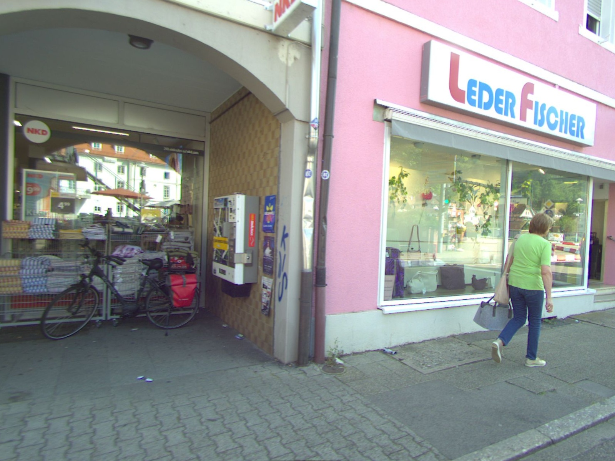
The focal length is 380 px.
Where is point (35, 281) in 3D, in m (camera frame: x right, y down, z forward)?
(-3.41, 0.61, 4.78)

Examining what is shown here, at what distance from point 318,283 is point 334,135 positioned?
5.11 ft

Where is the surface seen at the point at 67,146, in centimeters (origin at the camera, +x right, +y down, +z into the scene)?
(-580, -195, 923)

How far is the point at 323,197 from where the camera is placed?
4.11 metres

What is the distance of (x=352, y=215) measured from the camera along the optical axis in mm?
4349

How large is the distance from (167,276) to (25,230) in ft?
6.63

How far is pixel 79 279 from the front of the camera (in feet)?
14.9

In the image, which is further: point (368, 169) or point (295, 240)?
point (368, 169)

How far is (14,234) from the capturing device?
492 centimetres

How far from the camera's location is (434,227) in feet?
21.0

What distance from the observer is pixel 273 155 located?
13.6 feet

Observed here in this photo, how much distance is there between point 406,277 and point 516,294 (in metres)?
1.77

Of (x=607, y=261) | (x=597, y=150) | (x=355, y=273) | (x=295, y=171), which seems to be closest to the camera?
(x=295, y=171)

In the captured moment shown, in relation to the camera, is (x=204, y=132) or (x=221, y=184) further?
(x=204, y=132)

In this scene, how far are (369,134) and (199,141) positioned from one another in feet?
11.2

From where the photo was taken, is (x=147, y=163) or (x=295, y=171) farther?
(x=147, y=163)

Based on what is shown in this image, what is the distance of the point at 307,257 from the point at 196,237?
3.43 meters

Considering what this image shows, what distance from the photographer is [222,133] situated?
595 centimetres

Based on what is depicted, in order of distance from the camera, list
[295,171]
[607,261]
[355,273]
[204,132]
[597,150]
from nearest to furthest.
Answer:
[295,171] → [355,273] → [204,132] → [597,150] → [607,261]

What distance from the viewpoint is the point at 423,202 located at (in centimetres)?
616

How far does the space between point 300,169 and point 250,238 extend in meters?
1.11

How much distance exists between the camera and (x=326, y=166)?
415 cm

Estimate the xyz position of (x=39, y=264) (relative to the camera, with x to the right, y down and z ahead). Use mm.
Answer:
(-3391, 410, 4807)
